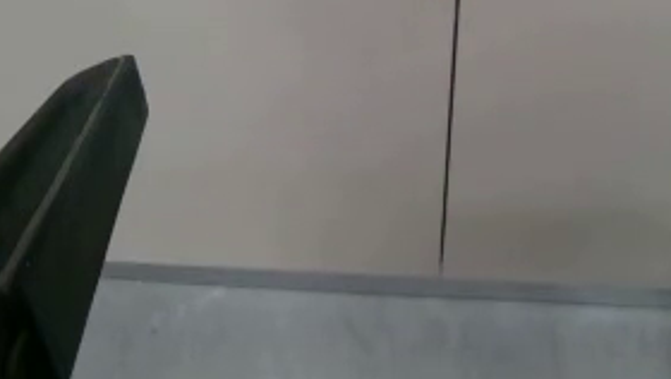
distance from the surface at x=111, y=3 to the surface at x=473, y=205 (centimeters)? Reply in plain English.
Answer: Around 34.0 centimeters.
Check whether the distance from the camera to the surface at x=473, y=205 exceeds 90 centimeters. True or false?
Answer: false
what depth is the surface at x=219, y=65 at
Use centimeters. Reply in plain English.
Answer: That's 58.7 centimeters.
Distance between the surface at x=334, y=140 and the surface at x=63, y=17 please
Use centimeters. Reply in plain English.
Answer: Straight line: 22.4 centimeters.
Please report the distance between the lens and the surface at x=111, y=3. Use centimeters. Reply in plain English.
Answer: 55.3 centimeters from the camera.
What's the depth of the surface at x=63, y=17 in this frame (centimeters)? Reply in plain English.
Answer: It's about 56.9 centimeters away.
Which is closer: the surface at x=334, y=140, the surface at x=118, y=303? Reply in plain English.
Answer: The surface at x=334, y=140 is nearer the lens.
